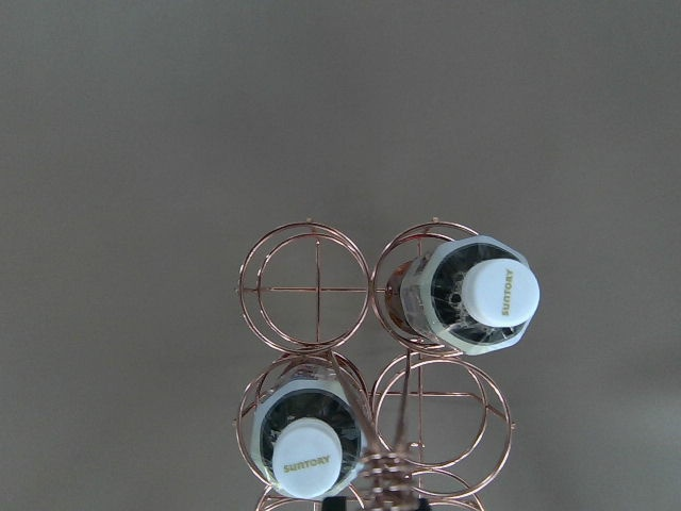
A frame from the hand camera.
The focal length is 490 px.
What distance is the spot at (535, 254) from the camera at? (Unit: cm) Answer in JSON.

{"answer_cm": 48.7}

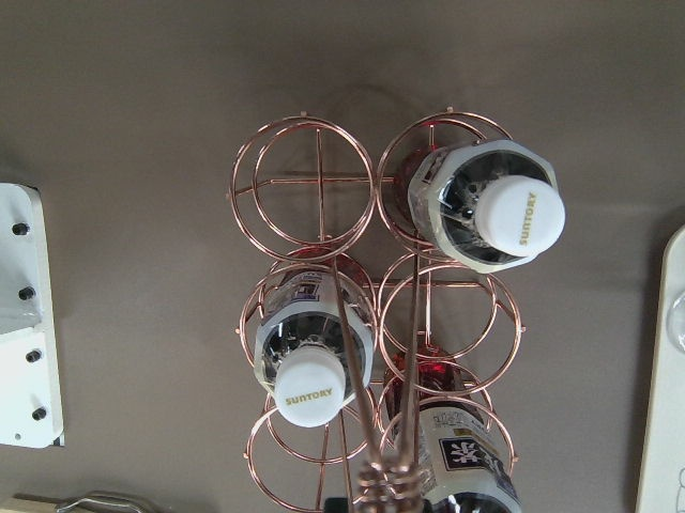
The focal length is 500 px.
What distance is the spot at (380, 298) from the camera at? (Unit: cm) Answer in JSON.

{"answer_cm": 41.5}

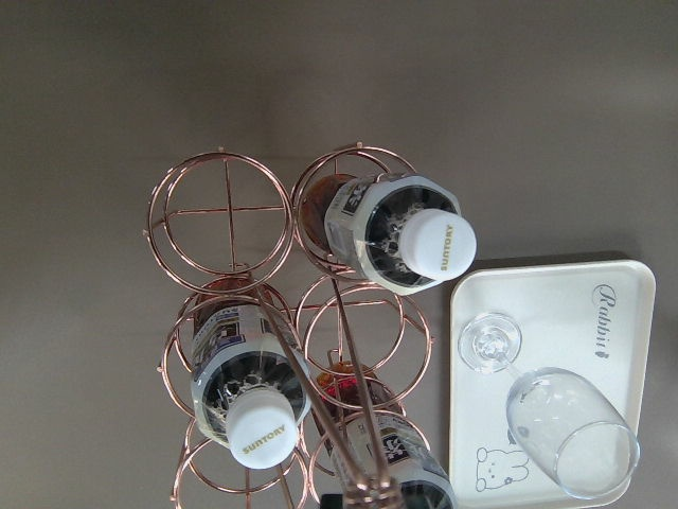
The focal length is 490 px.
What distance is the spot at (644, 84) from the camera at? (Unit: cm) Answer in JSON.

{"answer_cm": 46.5}

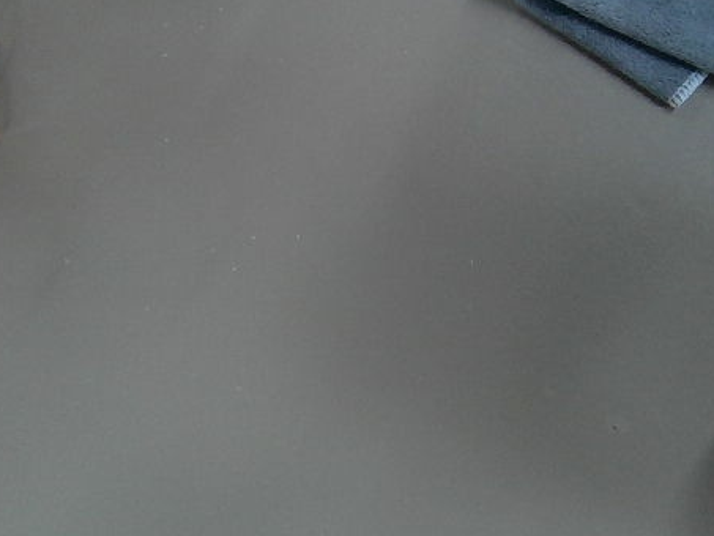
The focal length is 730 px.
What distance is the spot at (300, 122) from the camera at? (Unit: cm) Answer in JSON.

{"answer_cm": 37.1}

